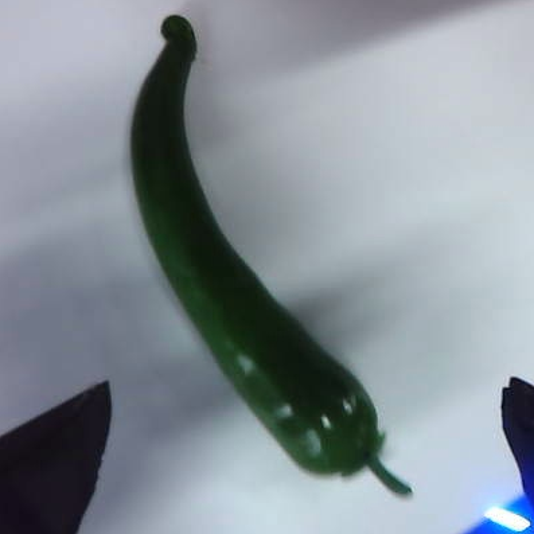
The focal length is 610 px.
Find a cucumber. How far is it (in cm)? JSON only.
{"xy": [229, 279], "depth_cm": 18.0}
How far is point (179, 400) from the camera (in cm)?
20.7
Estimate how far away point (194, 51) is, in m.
0.213
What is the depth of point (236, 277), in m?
0.181
